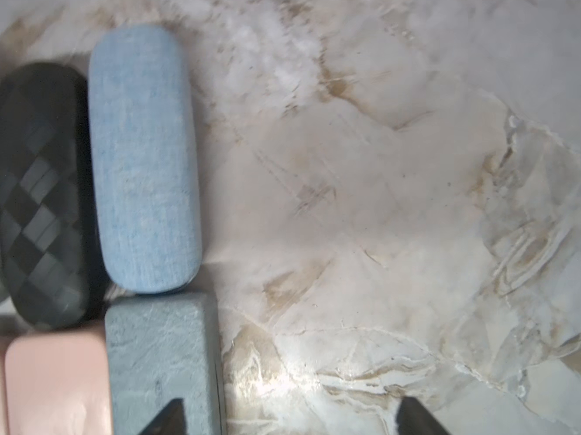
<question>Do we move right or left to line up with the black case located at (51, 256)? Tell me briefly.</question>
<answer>Left, that's it.</answer>
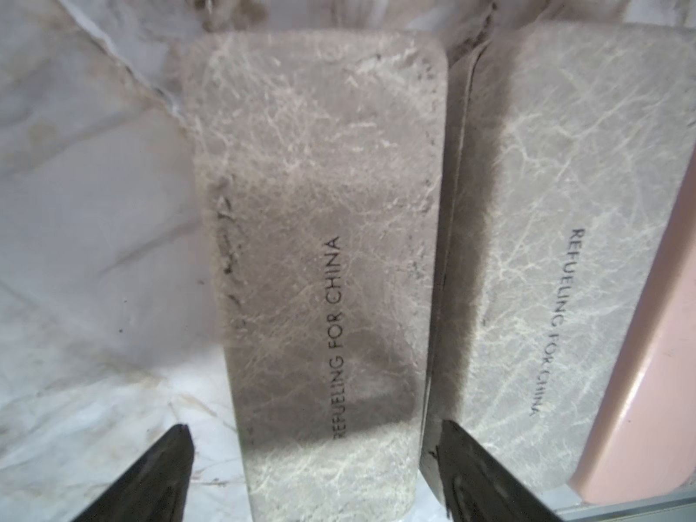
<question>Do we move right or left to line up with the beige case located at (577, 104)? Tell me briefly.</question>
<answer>Right, that's it.</answer>
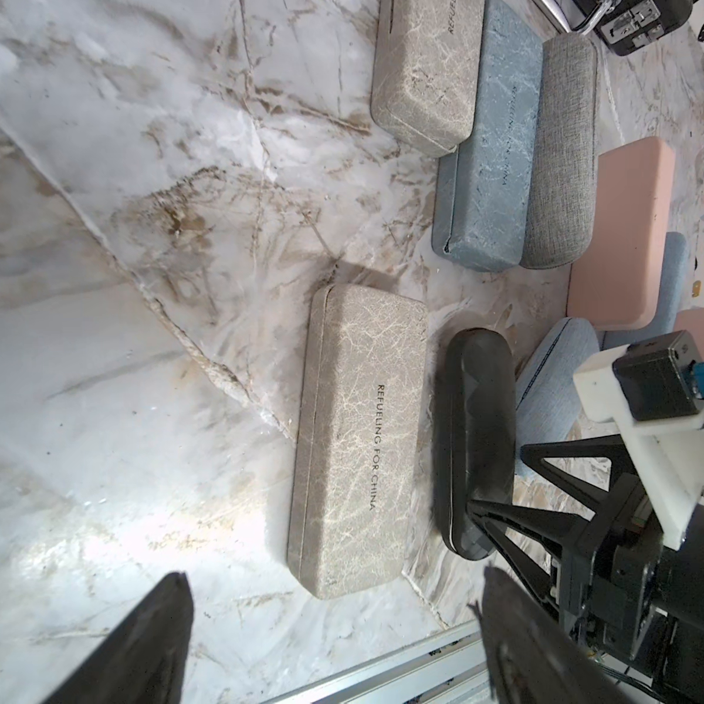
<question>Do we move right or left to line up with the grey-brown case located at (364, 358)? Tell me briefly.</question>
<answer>Right, that's it.</answer>
